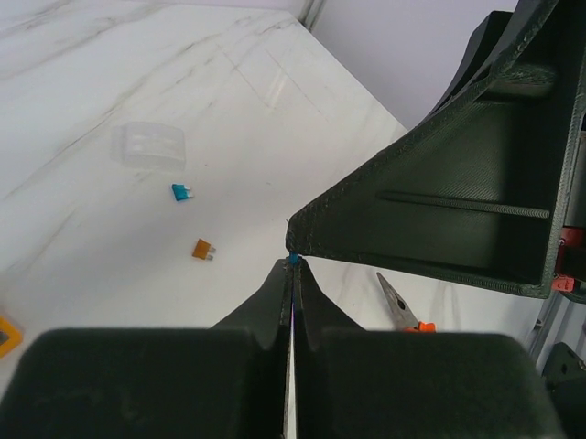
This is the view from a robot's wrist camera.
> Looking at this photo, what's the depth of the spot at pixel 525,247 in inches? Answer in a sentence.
From the viewpoint of this photo, the spot at pixel 525,247 is 4 inches away.
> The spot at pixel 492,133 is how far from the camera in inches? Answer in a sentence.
Looking through the camera, the spot at pixel 492,133 is about 4 inches away.
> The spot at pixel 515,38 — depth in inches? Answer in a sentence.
The estimated depth of the spot at pixel 515,38 from the camera is 4 inches.
